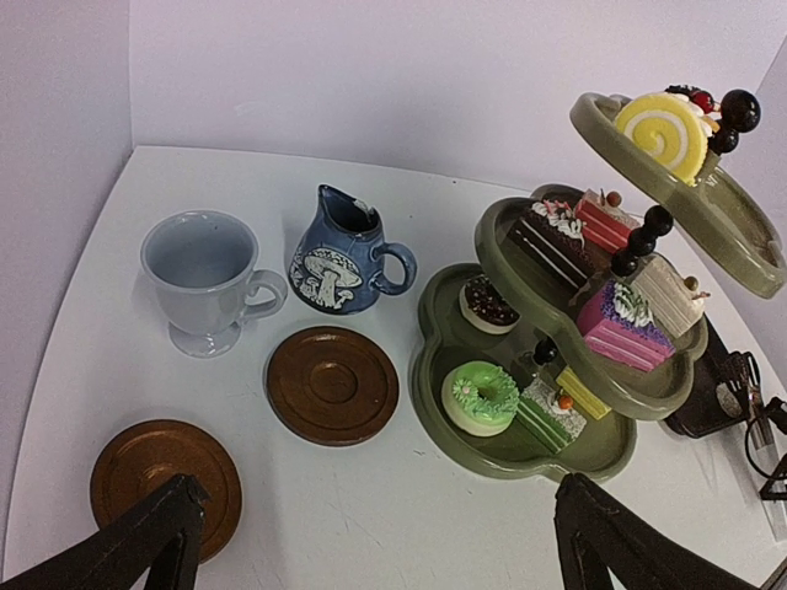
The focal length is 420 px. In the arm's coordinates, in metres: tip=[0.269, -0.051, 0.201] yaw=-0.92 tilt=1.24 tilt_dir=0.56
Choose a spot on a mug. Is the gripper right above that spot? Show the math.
Mug: pixel (198, 252)
Spot straight below the gripper: (299, 574)
Error right in the picture ~ -0.116 m
Error up in the picture ~ 0.216 m
Picture right, in the arm's axes = (cos(yaw), sin(yaw)) = (cos(-0.92), sin(-0.92)) = (0.606, -0.796)
Picture up, in the arm's axes = (-sin(yaw), cos(yaw)) = (0.796, 0.606)
Move = error right * picture right + error up * picture up = -0.116 * (0.606, -0.796) + 0.216 * (0.796, 0.606) = (0.102, 0.223) m
New position = tip + move = (0.269, -0.051) + (0.102, 0.223) = (0.371, 0.172) m
Distance to move = sqrt(0.102**2 + 0.223**2) = 0.245 m
Lined up (within 0.02 m)? 0.245 >= 0.02, so no
